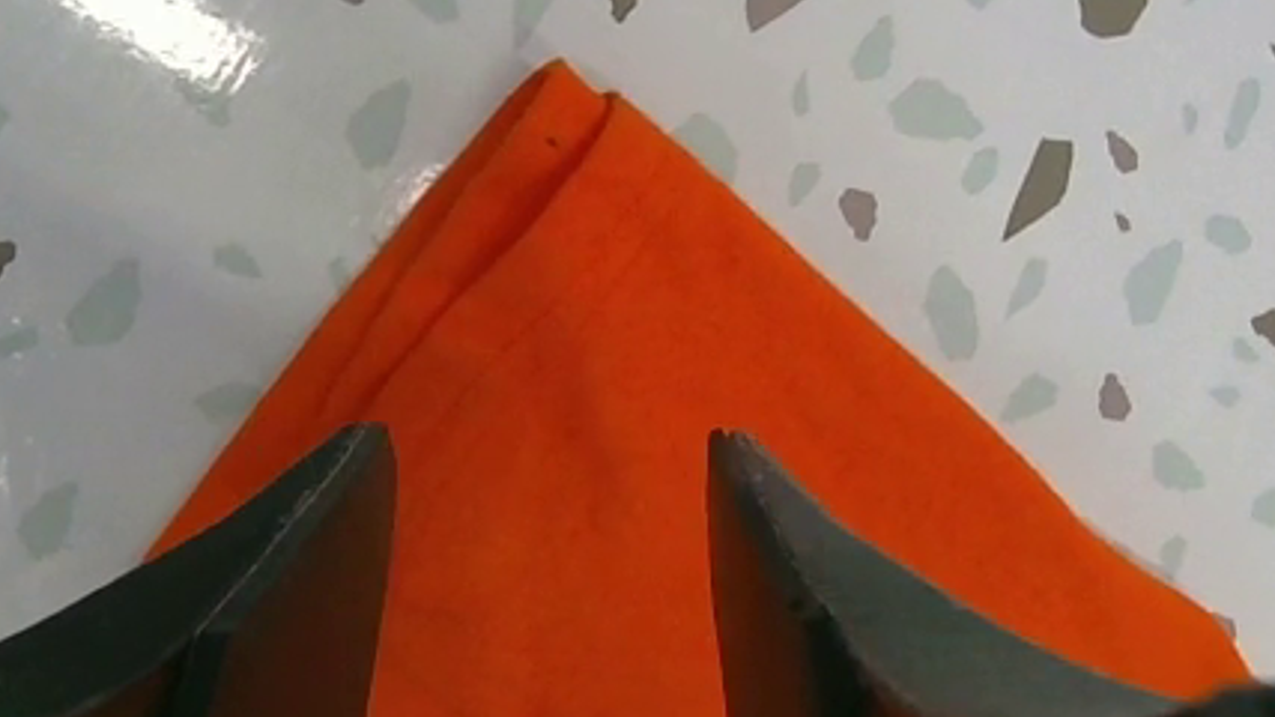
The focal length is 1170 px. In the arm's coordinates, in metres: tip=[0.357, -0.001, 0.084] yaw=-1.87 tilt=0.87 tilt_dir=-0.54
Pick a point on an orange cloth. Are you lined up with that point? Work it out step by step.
Orange cloth: at (580, 306)
Going straight down, the gripper lands at: (458, 395)
Offset right in the image ≈ 0.022 m
Offset up in the image ≈ 0.016 m
Image right, in the arm's axes = (cos(yaw), sin(yaw)) = (cos(-1.87), sin(-1.87)) = (-0.295, -0.956)
Image up, in the arm's axes = (-sin(yaw), cos(yaw)) = (0.956, -0.295)
Move = offset right × image right + offset up × image up = 0.022 × (-0.295, -0.956) + 0.016 × (0.956, -0.295) = (0.009, -0.026) m
Goal = tip + move = (0.357, -0.001) + (0.009, -0.026) = (0.366, -0.027) m
Length of the move = √(0.009² + (-0.026)²) = 0.028 m
Lined up (within 0.02 m)? 0.028 ≥ 0.02, so no
